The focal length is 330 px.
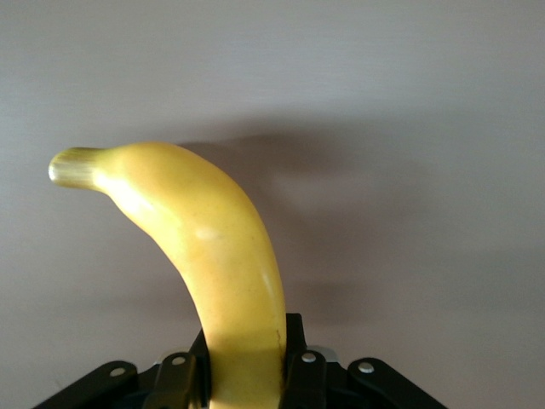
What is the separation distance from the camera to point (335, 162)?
16.1cm

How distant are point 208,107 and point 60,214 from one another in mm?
102

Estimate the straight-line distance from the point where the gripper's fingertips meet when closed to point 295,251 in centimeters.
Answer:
4.6

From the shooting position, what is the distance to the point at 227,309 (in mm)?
122

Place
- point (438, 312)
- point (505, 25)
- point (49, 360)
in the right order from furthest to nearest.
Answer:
point (49, 360) > point (438, 312) > point (505, 25)

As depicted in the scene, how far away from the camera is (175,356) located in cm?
11.9

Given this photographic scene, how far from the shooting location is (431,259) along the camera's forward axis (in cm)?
17.2

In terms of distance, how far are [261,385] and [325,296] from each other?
0.226 ft

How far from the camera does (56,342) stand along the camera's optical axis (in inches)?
7.99

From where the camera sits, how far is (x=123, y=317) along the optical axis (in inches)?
7.62

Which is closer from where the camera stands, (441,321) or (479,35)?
(479,35)

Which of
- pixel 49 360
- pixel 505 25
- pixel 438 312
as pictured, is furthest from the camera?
pixel 49 360

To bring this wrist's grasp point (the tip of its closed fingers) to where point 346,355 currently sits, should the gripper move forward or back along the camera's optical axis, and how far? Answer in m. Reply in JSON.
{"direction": "forward", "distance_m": 0.028}

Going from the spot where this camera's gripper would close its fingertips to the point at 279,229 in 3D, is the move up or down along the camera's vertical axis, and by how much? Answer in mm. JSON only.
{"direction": "up", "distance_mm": 51}

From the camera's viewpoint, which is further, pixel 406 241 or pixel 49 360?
pixel 49 360

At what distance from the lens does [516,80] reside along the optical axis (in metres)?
0.145

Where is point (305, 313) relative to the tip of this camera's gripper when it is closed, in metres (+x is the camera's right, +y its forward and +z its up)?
(0.027, 0.021, 0.003)

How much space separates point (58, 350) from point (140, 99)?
0.541ft

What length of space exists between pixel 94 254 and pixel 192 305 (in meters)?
0.061

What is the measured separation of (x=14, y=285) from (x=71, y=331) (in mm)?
43

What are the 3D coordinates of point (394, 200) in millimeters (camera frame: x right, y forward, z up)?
(60, 164, 4)

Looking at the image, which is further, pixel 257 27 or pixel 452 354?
pixel 452 354

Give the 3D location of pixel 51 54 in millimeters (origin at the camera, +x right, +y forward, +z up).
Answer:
(-106, 155, 73)

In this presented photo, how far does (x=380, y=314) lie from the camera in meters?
0.183

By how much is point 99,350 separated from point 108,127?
0.137 meters

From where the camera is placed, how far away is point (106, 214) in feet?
0.579

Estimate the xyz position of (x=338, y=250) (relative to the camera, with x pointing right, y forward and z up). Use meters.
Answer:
(0.033, 0.174, -0.022)
